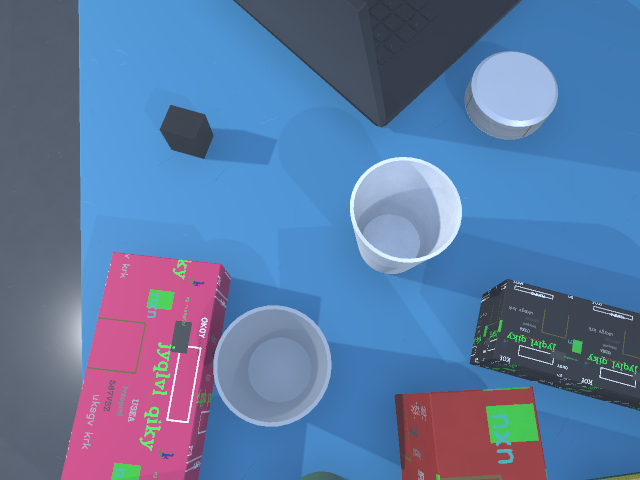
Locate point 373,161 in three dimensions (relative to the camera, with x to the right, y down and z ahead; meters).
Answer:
(0.054, -0.079, 0.537)

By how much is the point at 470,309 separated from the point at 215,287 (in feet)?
0.766

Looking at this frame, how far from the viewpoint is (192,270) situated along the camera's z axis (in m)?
0.450

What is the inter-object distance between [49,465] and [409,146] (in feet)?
3.786

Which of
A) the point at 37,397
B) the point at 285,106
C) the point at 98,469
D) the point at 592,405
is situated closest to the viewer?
the point at 98,469

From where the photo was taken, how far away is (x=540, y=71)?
0.526 meters

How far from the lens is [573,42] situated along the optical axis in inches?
22.71

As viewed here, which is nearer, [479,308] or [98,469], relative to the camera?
[98,469]

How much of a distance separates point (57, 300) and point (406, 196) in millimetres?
1133

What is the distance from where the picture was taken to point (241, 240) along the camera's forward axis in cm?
51.3

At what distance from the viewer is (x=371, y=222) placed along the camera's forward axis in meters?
0.514

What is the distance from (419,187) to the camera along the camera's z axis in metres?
0.460

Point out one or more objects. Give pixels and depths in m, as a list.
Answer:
- can (510, 95): 0.519 m
- block (187, 131): 0.499 m

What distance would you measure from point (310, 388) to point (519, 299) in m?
0.185

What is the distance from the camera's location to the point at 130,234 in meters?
0.515

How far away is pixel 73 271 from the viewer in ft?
4.418

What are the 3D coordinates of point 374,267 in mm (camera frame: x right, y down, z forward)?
(50, 25, 491)

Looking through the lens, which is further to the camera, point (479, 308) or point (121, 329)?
point (479, 308)
